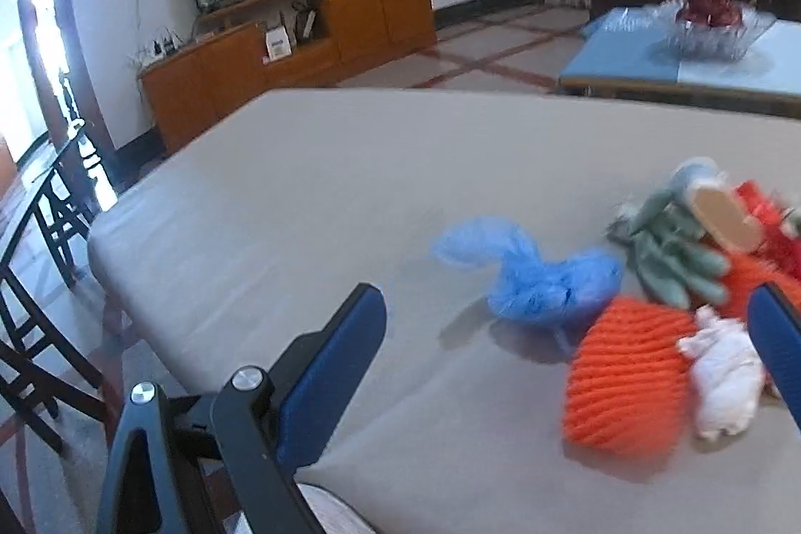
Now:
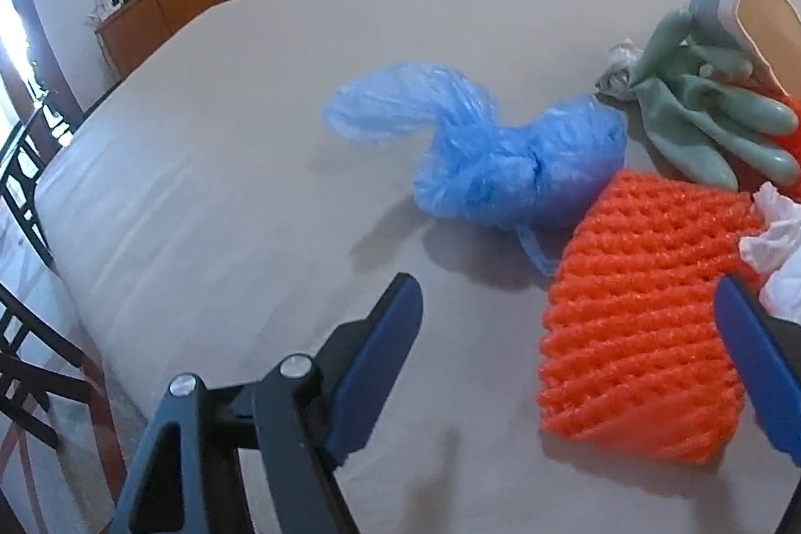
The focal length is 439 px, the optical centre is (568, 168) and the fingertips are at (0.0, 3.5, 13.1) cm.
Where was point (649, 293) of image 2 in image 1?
[627, 366]
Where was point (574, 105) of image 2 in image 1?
[591, 252]
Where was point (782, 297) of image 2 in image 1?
[701, 371]
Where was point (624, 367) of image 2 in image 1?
[611, 404]
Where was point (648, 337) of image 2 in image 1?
[625, 388]
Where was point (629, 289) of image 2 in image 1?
[616, 363]
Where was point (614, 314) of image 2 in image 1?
[607, 376]
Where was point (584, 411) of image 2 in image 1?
[588, 427]
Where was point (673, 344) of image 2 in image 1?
[638, 392]
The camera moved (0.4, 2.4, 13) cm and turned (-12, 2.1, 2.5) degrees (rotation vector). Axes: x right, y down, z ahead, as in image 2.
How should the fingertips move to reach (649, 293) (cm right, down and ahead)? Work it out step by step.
In image 1: (627, 366)
Lens distortion: too large to triangulate
Depth ≈ 14.0 cm
Right of the camera ≈ 2.7 cm
Down from the camera ≈ 4.2 cm
From the fingertips = (right, down, depth) − fingertips = (2.7, 4.2, 14.0) − (0.0, 3.5, 13.1) = (2.7, 0.7, 0.9) cm
Is that point where the fingertips would close? maybe
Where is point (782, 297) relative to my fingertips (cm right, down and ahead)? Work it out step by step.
In image 1: (701, 371)
Lens distortion: large, but it mostly cancels out here
Without the rotation = (701, 371) rotated by (12, -2.1, -2.5) degrees = (681, 261)
Shift in x = 681 − 782 = -101 px
Pixels from centre = 681 − 568 = 113 px
Depth = (focal length × move right − pixels from centre × move ahead) / shift = (439 × 0.4 − 113 × 13) / (-101) = (175.6 − 1469) / (-101) = -1293.4 / (-101) = 12.8 cm
Right of the camera ≈ 7.0 cm
Down from the camera ≈ 4.3 cm
From the fingertips = (right, down, depth) − fingertips = (7.0, 4.3, 12.8) − (0.0, 3.5, 13.1) = (7.0, 0.8, -0.3) cm
Is that point where the fingertips would close? no
